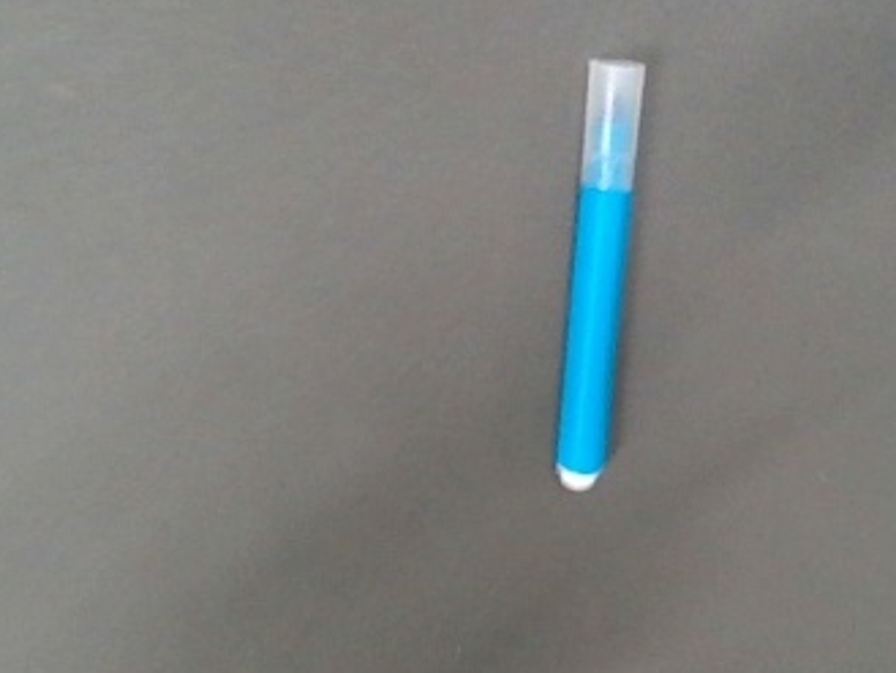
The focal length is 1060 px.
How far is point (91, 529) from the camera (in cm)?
34.2
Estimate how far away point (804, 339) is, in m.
0.340
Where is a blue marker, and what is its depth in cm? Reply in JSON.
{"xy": [597, 273], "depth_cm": 30.8}
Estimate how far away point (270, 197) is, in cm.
30.2
